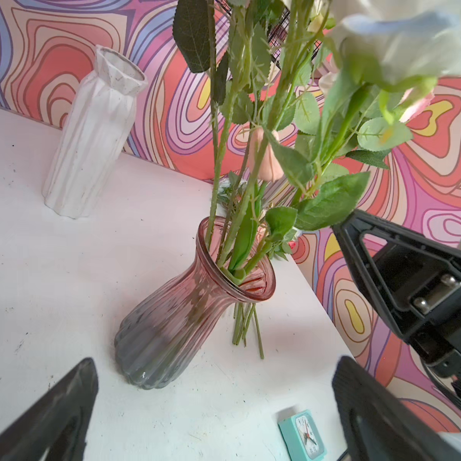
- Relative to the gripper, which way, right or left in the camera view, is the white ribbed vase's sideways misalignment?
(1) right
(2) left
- (2)
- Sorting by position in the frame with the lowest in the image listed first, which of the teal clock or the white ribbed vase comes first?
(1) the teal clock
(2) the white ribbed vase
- (1)
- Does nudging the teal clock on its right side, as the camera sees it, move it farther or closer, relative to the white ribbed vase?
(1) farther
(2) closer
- (2)
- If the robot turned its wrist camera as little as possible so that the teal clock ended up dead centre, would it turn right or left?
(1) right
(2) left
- (1)
